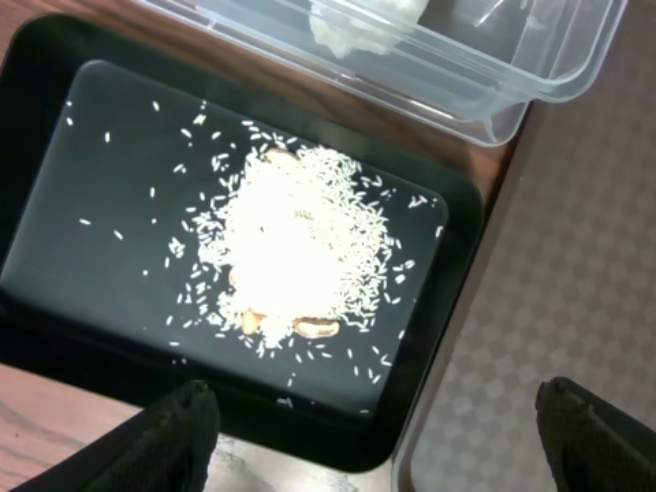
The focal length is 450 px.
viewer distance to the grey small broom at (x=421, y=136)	Not in the image.
